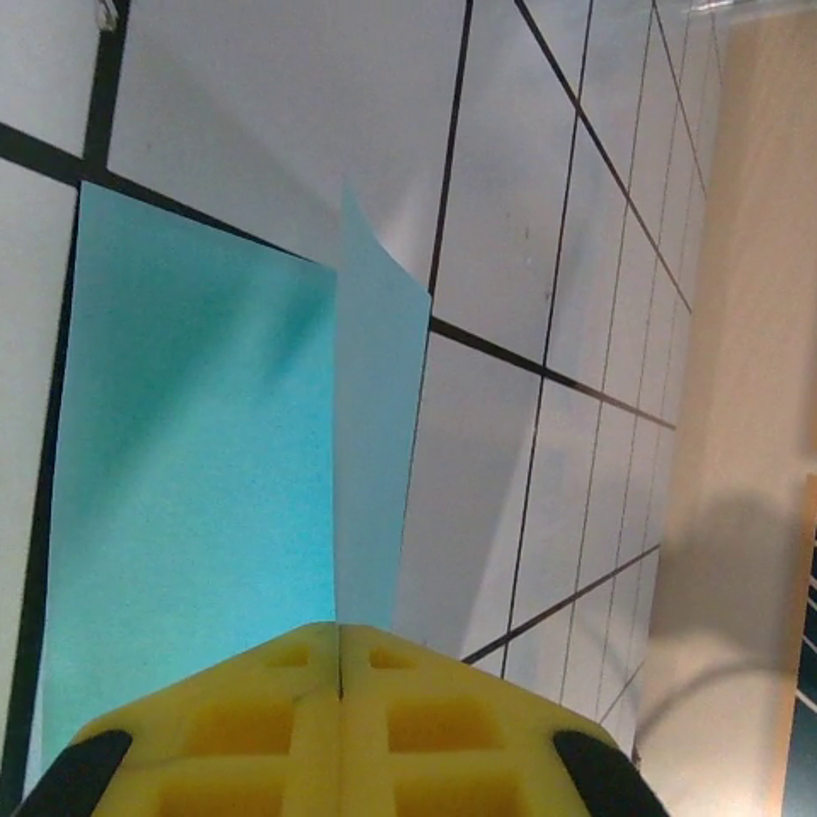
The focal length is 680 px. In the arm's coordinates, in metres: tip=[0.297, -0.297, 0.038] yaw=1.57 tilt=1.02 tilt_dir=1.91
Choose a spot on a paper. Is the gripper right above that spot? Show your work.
Paper: at (205, 511)
Where the gripper would land: (188, 608)
Error right in the image: about 0.004 m
Error up in the image: about 0.015 m
Image right, in the arm's axes = (cos(yaw), sin(yaw)) = (cos(1.57), sin(1.57)) = (0.001, 1.000)
Image up, in the arm's axes = (-sin(yaw), cos(yaw)) = (-1.000, 0.001)
Move = error right * image right + error up * image up = 0.004 * (0.001, 1.000) + 0.015 * (-1.000, 0.001) = (-0.015, 0.004) m
New position = tip + move = (0.297, -0.297) + (-0.015, 0.004) = (0.282, -0.293) m
Length of the move = sqrt((-0.015)^2 + 0.004^2) = 0.016 m
Lined up (within 0.02 m)? 0.016 < 0.02, so yes
